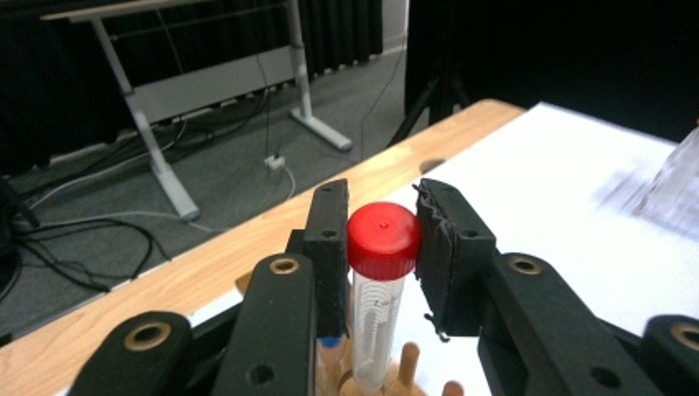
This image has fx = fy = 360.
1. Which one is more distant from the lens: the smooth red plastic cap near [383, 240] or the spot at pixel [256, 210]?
the spot at pixel [256, 210]
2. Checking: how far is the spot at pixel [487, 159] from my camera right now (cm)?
47.6 cm
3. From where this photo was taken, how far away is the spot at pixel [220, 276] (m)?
0.366 m
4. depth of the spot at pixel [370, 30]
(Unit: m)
2.442 m
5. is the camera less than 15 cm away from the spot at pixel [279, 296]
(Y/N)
Y
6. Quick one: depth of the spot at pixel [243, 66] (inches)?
61.5 in
